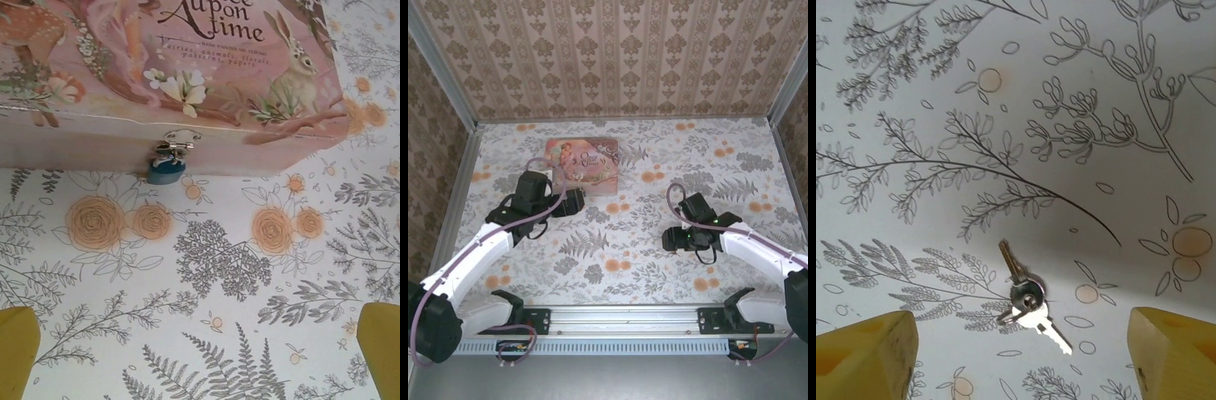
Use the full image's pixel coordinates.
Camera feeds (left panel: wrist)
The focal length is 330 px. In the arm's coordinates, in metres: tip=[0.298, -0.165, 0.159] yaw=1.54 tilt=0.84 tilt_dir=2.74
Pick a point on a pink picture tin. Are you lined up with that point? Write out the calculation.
Pink picture tin: pixel (91, 125)
Where the gripper would land if lowered straight down: (120, 312)
Offset right in the picture ~ -0.033 m
Offset up in the picture ~ 0.093 m
Picture right, in the arm's axes = (cos(yaw), sin(yaw)) = (cos(1.54), sin(1.54)) = (0.031, 1.000)
Picture up, in the arm's axes = (-sin(yaw), cos(yaw)) = (-1.000, 0.031)
Move = offset right * picture right + offset up * picture up = -0.033 * (0.031, 1.000) + 0.093 * (-1.000, 0.031) = (-0.094, -0.030) m
New position = tip + move = (0.298, -0.165) + (-0.094, -0.030) = (0.204, -0.195) m
Length of the move = sqrt((-0.094)**2 + (-0.030)**2) = 0.099 m
Lined up (within 0.02 m)? 0.099 >= 0.02, so no
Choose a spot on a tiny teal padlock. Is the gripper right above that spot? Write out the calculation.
Tiny teal padlock: pixel (166, 171)
Where the gripper would land if lowered straight down: (120, 312)
Offset right in the picture ~ 0.019 m
Offset up in the picture ~ 0.090 m
Picture right, in the arm's axes = (cos(yaw), sin(yaw)) = (cos(1.54), sin(1.54)) = (0.031, 1.000)
Picture up, in the arm's axes = (-sin(yaw), cos(yaw)) = (-1.000, 0.031)
Move = offset right * picture right + offset up * picture up = 0.019 * (0.031, 1.000) + 0.090 * (-1.000, 0.031) = (-0.089, 0.022) m
New position = tip + move = (0.298, -0.165) + (-0.089, 0.022) = (0.209, -0.143) m
Length of the move = sqrt((-0.089)**2 + 0.022**2) = 0.092 m
Lined up (within 0.02 m)? 0.092 >= 0.02, so no
